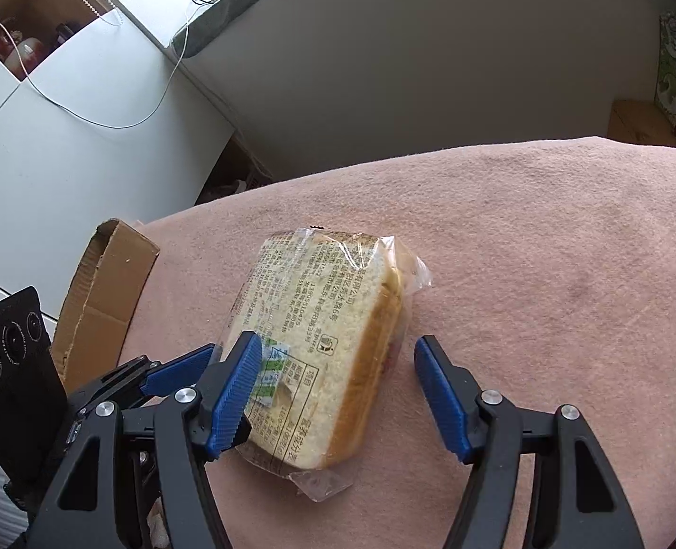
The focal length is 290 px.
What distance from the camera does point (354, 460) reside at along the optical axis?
11.7cm

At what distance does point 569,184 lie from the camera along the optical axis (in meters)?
0.12

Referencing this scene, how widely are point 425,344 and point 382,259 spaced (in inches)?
1.44

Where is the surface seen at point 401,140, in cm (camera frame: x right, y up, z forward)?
(15.4, 32.1, 64.1)

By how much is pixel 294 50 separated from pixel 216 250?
49.4cm

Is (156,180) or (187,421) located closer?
(187,421)

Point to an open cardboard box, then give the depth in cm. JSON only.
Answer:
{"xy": [106, 292], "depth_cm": 24.0}

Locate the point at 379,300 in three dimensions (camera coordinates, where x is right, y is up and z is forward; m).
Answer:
(0.015, -0.010, 0.106)

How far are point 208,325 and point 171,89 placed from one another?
0.64m

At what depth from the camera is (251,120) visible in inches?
26.31

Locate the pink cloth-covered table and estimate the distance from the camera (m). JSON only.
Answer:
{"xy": [547, 273], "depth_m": 0.111}

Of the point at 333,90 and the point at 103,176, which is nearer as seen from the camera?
the point at 103,176

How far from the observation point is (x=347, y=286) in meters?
0.11

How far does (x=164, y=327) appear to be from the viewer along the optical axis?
230 millimetres

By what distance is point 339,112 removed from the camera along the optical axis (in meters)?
0.60

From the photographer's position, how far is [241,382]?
0.306ft

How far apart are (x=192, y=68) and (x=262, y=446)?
0.77 metres

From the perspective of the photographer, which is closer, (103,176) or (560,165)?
(560,165)

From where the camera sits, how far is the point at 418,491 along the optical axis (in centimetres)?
9.8
